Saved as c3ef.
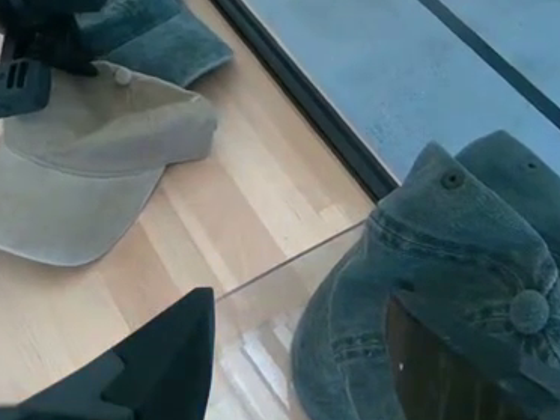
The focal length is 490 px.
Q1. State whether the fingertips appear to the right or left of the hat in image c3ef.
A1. Right

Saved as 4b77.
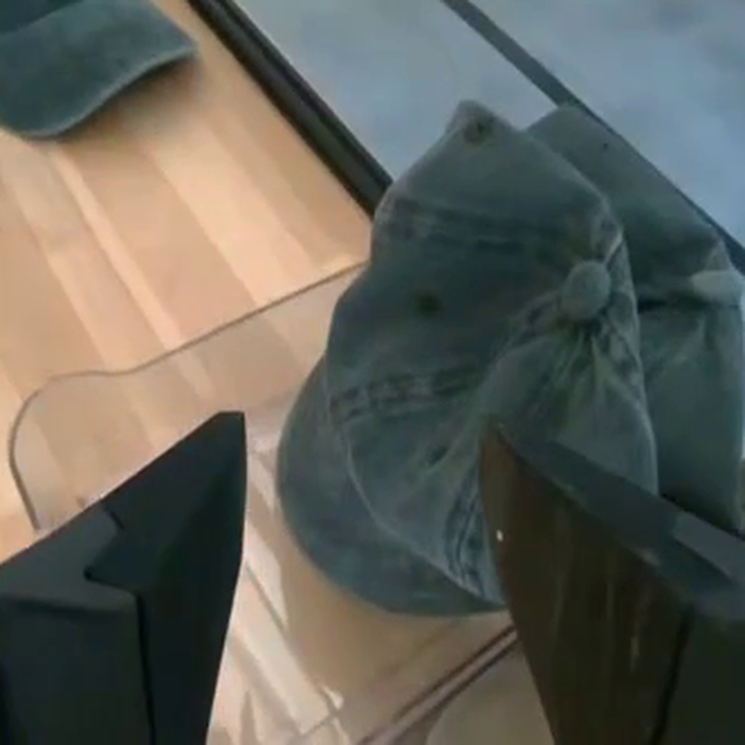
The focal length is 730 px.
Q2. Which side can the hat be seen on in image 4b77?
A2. Right

